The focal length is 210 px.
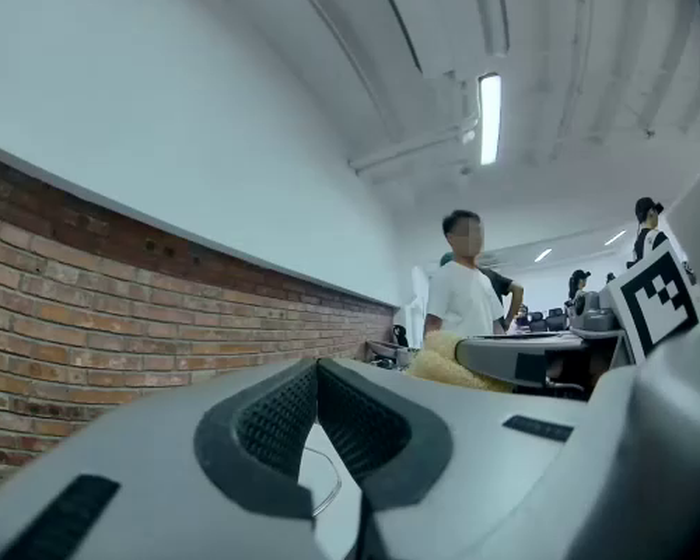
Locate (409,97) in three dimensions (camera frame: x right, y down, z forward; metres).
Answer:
(0.704, -1.888, 1.753)

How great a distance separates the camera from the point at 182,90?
18.82 inches

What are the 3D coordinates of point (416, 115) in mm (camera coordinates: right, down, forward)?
(826, -1836, 1981)

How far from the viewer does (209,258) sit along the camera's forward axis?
76.5 centimetres

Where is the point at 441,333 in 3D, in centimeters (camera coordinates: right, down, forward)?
(8.5, 5.0, 19.2)

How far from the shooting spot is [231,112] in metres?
0.720

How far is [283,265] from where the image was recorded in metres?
1.010

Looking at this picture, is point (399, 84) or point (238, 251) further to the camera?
point (399, 84)

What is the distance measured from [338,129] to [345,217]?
1.110 metres

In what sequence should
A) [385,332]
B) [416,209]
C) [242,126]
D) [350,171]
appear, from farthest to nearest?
[416,209] → [385,332] → [350,171] → [242,126]

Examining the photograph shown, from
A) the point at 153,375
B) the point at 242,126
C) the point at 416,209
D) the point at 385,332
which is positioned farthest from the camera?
the point at 416,209

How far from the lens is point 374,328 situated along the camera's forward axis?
261.6 centimetres

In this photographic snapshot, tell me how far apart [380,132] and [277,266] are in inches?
82.68

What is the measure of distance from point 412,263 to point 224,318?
3439 millimetres

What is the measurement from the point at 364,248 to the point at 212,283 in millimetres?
1591

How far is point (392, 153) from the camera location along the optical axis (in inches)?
78.48

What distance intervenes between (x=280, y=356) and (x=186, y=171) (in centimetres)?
100.8

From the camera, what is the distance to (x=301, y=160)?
124.8cm

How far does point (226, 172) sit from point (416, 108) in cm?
226.3

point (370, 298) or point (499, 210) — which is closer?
point (370, 298)

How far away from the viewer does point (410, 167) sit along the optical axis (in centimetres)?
275.2

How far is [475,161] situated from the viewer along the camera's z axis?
2.474m

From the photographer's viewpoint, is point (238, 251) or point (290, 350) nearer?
point (238, 251)
